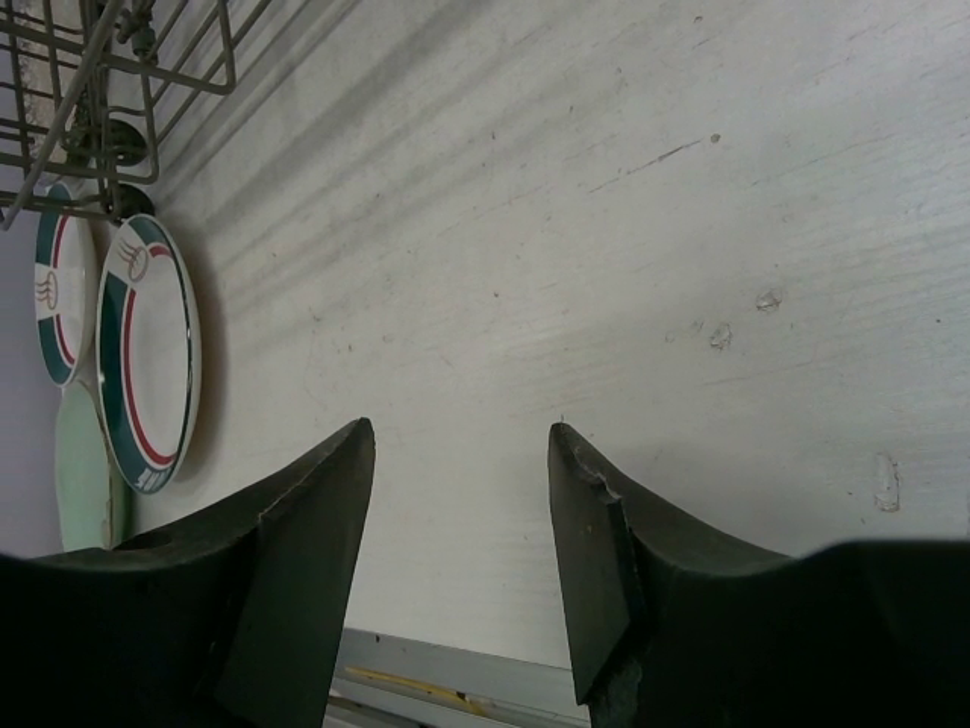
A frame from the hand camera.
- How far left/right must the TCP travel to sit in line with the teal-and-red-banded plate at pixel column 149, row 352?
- 26 cm to the left
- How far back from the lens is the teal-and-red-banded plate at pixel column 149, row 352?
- about 46 cm
